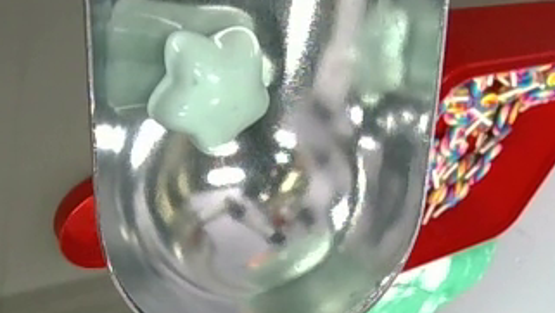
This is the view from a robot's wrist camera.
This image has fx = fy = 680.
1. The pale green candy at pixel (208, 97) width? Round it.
Approx. 2 centimeters.
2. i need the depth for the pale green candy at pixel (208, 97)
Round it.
Approx. 12 centimeters.
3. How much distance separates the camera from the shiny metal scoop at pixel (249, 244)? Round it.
Approx. 13 centimeters.
